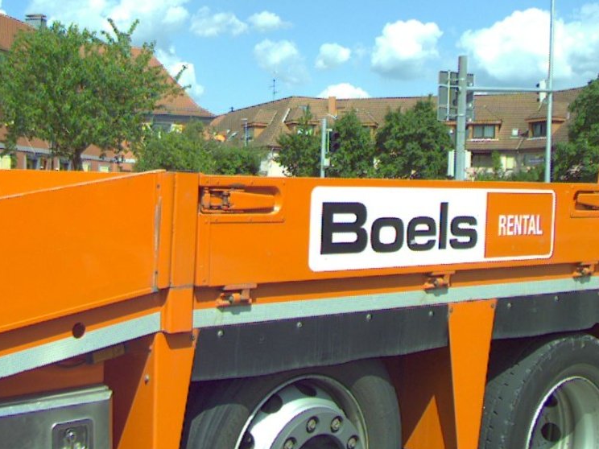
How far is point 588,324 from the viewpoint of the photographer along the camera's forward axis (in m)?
4.06

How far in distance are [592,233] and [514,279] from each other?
0.46 metres

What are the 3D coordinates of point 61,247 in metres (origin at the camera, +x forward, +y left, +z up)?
(1.93, 0.60, -0.06)

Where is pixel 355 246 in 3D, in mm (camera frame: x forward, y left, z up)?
(2591, -158, -65)

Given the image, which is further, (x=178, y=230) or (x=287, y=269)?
(x=287, y=269)

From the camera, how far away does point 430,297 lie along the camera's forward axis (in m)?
3.00

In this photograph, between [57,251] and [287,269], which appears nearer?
[57,251]

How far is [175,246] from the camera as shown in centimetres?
215

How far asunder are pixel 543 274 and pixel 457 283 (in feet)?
1.91

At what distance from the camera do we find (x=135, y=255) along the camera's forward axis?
205cm

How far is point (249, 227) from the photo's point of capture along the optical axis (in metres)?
2.30

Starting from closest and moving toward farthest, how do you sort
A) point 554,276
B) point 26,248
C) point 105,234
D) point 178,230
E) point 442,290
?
point 26,248 → point 105,234 → point 178,230 → point 442,290 → point 554,276

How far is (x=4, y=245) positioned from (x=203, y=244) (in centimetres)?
60

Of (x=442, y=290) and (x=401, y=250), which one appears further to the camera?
(x=442, y=290)

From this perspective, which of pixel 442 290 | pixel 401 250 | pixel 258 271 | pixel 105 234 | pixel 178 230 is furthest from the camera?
pixel 442 290

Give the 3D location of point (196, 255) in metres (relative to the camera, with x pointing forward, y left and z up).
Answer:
(2.18, 0.29, -0.08)

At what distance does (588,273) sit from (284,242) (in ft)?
5.96

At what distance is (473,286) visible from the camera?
10.2ft

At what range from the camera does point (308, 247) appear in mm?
2446

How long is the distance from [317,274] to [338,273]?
0.27ft

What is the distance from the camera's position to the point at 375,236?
2667mm

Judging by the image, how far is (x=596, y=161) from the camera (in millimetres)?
8334

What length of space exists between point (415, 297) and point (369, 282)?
1.12 feet
